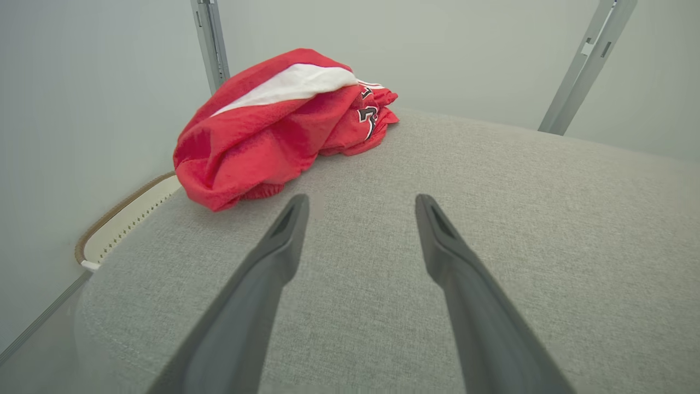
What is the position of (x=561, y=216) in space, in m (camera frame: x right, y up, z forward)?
(0.222, -0.030, 0.274)

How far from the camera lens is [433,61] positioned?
0.709m

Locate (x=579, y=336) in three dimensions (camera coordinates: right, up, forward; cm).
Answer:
(17.1, -11.0, 19.0)

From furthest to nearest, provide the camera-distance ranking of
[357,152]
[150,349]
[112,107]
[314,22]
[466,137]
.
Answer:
[314,22]
[112,107]
[466,137]
[357,152]
[150,349]

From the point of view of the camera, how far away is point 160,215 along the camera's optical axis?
27.4 centimetres

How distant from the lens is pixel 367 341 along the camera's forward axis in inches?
7.37

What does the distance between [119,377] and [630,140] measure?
42.87 inches

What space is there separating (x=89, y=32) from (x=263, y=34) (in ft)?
1.417

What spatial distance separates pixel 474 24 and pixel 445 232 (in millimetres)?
743

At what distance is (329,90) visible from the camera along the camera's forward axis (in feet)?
0.884

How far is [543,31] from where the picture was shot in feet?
2.005

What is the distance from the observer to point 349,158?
340 mm

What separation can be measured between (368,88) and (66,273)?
62.8 centimetres

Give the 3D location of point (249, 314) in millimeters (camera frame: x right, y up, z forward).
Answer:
(-24, -31, 64)

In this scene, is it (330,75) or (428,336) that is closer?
(428,336)

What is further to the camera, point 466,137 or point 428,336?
point 466,137

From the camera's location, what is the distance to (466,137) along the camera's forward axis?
406mm

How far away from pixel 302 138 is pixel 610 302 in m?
0.310

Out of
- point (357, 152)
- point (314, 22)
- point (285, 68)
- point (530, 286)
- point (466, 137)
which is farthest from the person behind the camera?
point (314, 22)

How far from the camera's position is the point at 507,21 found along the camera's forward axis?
619mm

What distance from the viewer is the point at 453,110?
766mm

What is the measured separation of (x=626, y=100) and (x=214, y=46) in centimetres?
110.8
